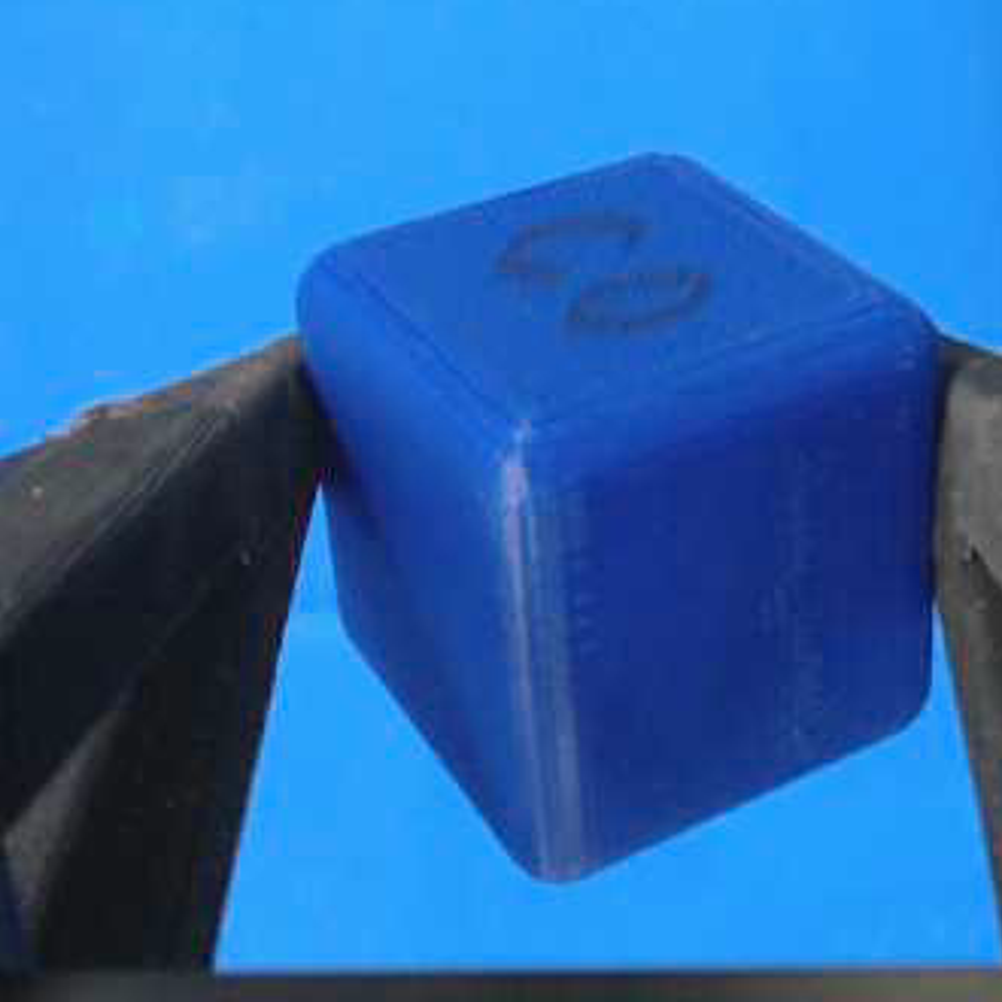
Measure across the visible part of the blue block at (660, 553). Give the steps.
Physical size ≈ 5.4 cm
Edges: (556, 185), (732, 803)
Apparent size = √((732 − 556)² + (803 − 185)²) = 643 px
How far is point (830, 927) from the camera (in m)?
0.396
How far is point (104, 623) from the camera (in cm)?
10.8
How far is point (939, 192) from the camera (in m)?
0.459
